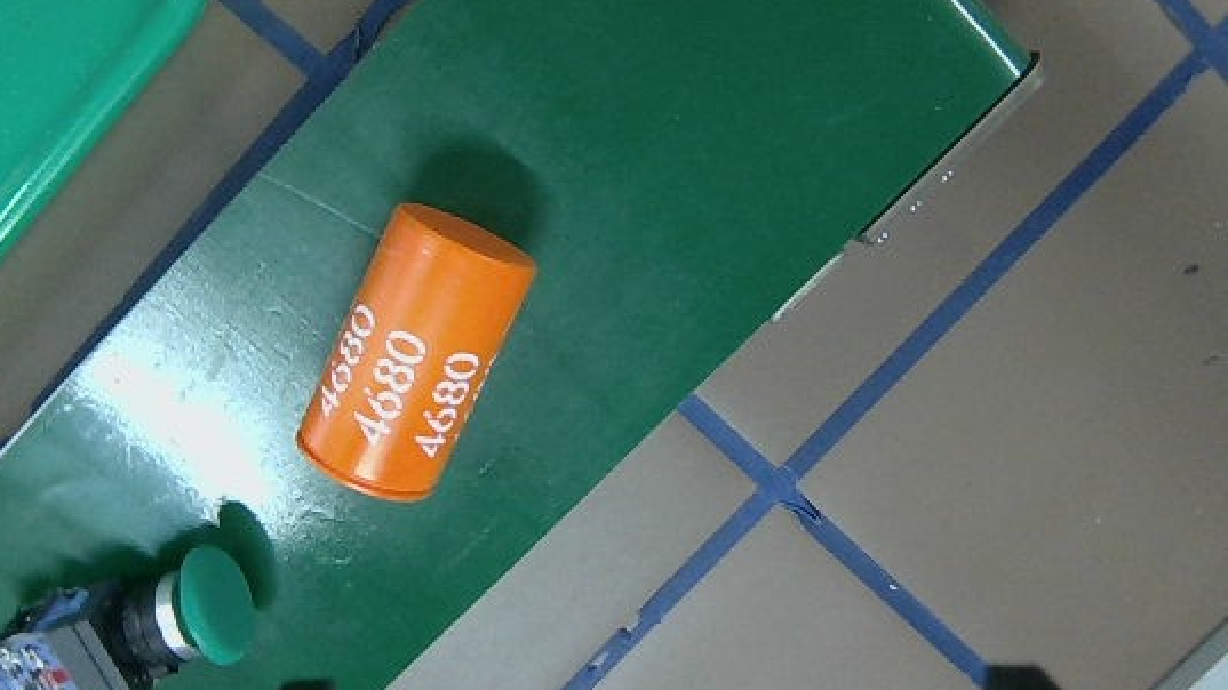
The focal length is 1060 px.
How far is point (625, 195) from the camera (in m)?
0.34
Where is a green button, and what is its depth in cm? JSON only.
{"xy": [216, 608], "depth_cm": 34.8}
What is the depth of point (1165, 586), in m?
0.45
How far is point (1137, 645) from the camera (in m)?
0.46
